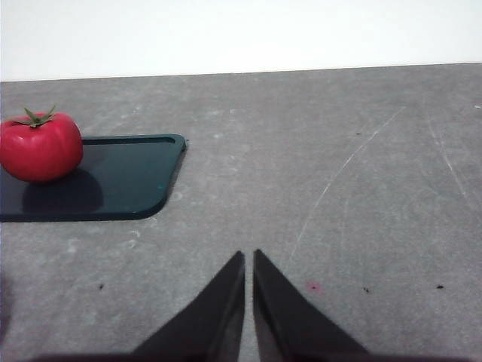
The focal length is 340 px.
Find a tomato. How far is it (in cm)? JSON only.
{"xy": [41, 143], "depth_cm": 33.7}
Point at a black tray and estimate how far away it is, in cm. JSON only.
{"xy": [123, 179], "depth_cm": 36.7}
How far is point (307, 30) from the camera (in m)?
0.632
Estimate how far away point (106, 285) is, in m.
0.258
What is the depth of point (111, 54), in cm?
65.9
